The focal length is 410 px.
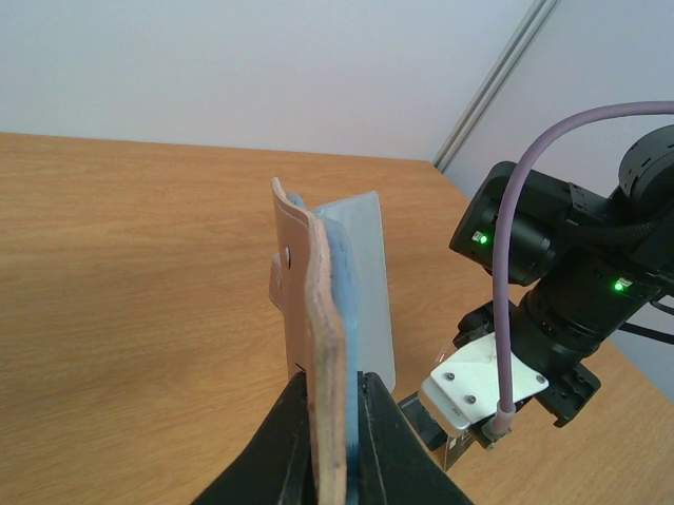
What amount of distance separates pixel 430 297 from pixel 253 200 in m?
0.277

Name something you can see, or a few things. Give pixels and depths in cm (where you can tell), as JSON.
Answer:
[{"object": "lilac cable", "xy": [502, 316]}, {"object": "screwed white plate", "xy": [480, 379], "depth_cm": 29.2}]

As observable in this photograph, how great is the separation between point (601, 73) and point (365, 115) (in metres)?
0.406

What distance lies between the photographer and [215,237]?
1.579ft

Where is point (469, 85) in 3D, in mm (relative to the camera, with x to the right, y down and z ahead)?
(267, -334, 825)

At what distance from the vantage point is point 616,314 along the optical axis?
25.9cm

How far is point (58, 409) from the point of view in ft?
0.954

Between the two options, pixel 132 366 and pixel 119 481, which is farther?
pixel 132 366

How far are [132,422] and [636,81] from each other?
0.833 meters

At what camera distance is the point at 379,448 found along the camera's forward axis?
0.205 feet

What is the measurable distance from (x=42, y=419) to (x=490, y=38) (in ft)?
2.805

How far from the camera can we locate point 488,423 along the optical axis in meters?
0.271

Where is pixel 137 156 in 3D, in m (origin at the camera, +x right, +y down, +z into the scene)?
(-0.259, -0.125, 0.531)

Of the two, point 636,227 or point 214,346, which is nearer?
point 636,227

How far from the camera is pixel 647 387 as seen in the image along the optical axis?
24.66 inches

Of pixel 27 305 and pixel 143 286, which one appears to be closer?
pixel 27 305

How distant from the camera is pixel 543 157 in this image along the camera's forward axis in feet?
2.570

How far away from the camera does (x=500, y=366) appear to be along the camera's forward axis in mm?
238
